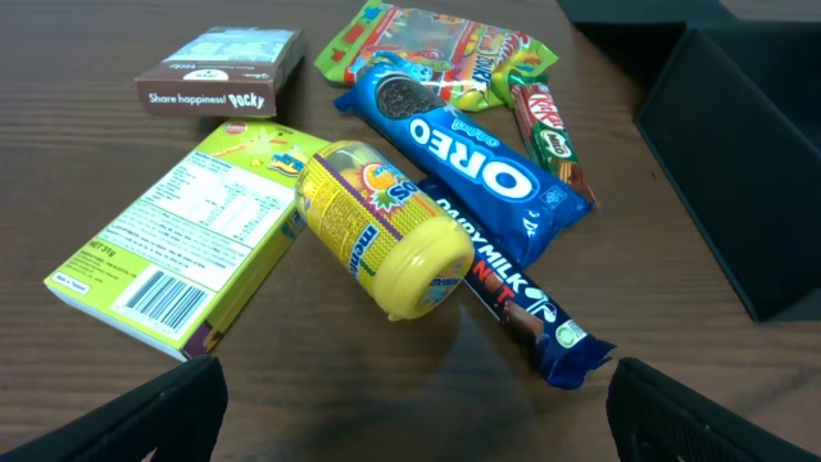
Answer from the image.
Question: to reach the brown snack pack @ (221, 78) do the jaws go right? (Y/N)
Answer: N.

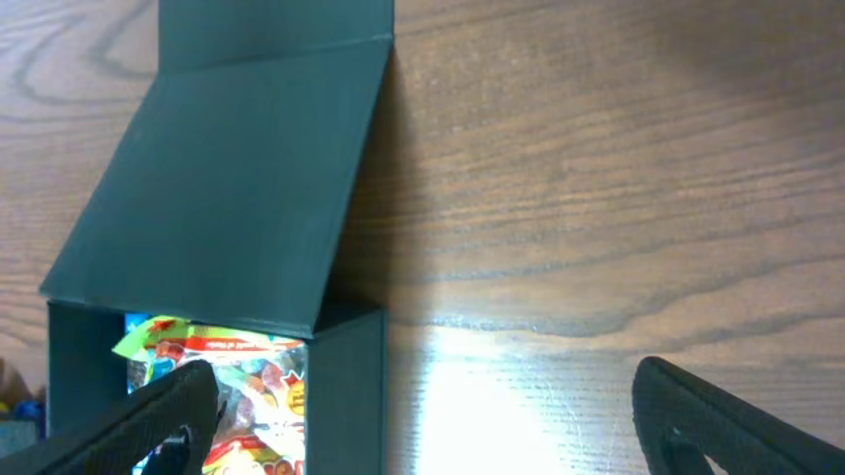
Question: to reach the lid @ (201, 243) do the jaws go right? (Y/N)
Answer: N.

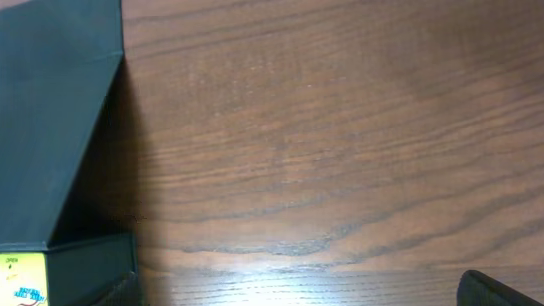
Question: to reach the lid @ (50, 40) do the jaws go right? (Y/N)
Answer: N.

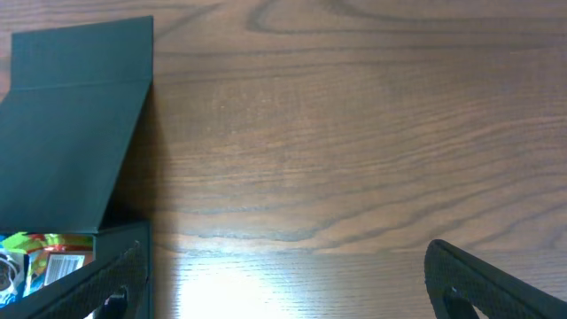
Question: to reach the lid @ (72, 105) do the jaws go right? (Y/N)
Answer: N.

